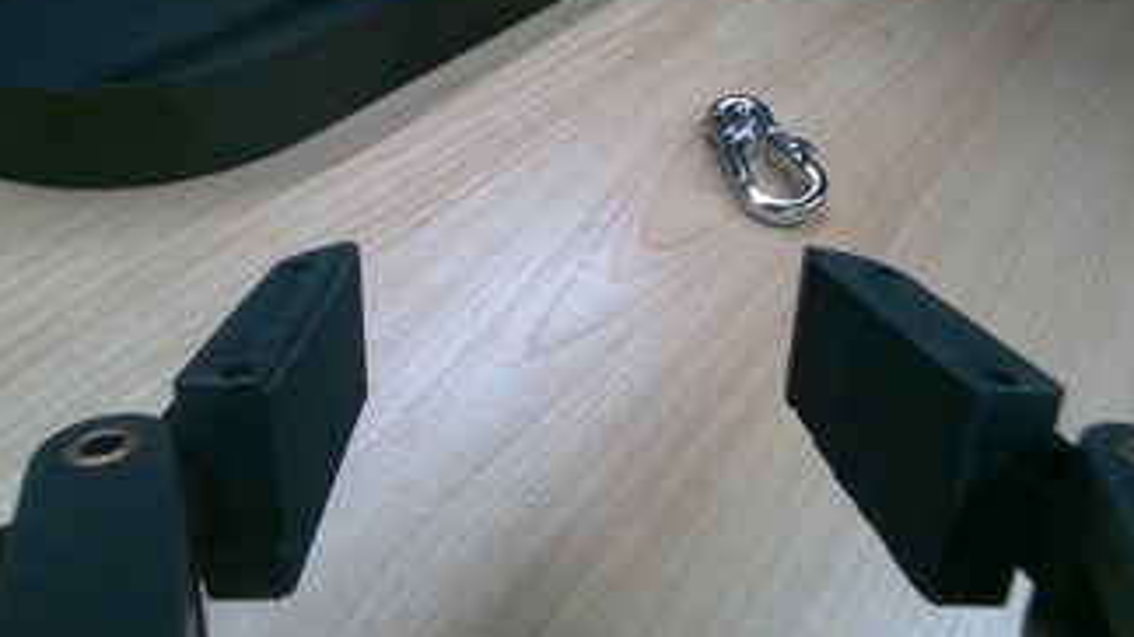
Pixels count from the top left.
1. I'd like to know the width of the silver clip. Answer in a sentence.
A grasp on the silver clip requires a jaw opening of about 23 mm.
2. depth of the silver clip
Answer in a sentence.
Looking through the camera, the silver clip is about 218 mm away.
